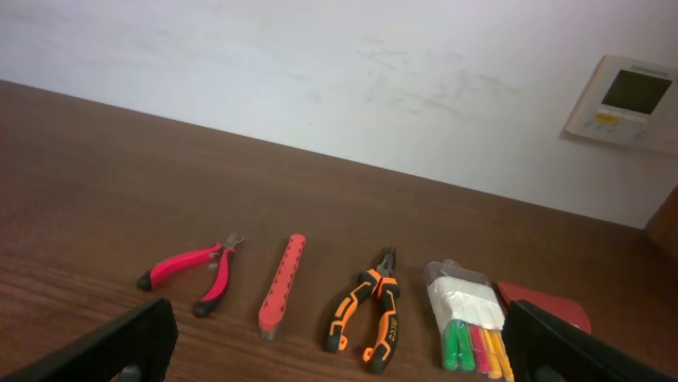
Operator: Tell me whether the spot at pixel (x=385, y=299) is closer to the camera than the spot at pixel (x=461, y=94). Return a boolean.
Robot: True
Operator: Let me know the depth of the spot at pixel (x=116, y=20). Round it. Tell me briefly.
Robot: The depth is 56 centimetres.
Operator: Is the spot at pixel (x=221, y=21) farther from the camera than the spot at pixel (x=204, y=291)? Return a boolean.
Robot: True
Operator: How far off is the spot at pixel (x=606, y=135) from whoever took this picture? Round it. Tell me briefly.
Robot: Approximately 56 centimetres.
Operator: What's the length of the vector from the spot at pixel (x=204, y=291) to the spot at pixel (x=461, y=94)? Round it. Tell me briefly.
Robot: Somewhere around 48 centimetres.
